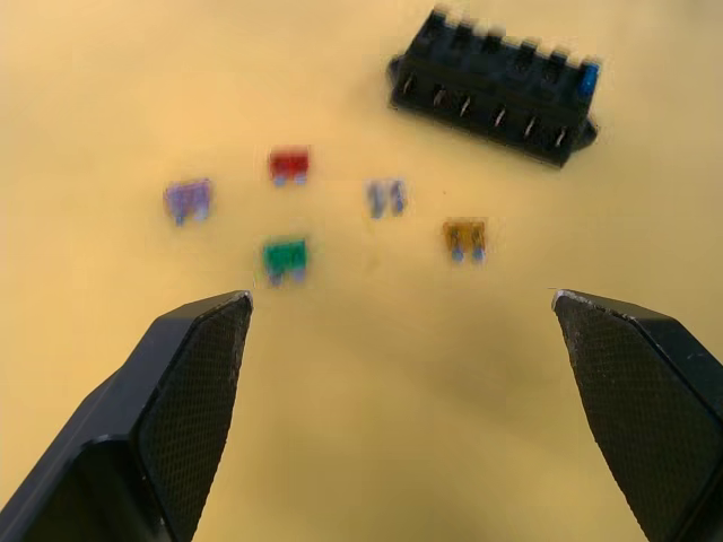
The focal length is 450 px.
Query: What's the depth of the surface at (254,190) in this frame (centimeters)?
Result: It's 21 centimeters away.
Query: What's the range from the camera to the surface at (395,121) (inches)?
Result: Estimated at 10 inches.
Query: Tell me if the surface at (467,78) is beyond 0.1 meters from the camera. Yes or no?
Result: Yes.
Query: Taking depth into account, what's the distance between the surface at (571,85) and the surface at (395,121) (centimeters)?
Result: The distance is about 9 centimeters.
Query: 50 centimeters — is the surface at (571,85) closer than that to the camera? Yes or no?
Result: Yes.
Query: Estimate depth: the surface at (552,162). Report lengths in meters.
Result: The surface at (552,162) sits about 0.23 meters away.
